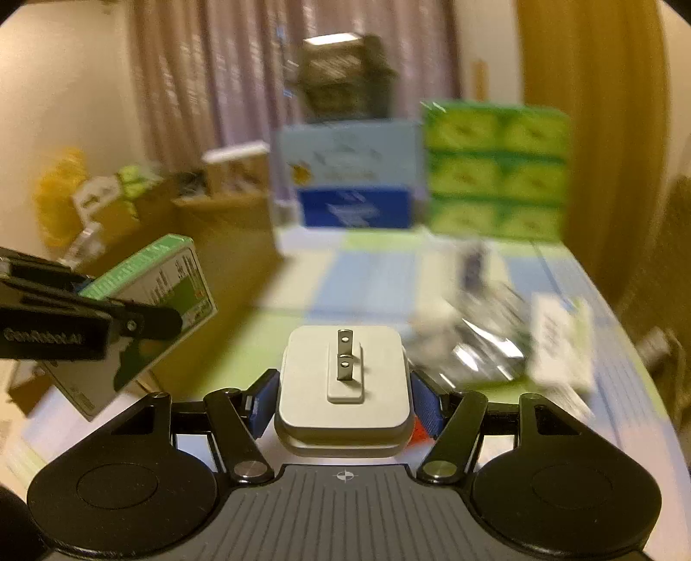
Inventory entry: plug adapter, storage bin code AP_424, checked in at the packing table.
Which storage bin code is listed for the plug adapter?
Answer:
The plug adapter's storage bin code is AP_424.
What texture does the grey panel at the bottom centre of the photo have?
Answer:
Straight parallel ridges
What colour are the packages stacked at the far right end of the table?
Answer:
The stacked packages are green.
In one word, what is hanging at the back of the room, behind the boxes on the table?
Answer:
Curtain
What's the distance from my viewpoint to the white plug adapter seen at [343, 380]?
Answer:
4.8 inches or so.
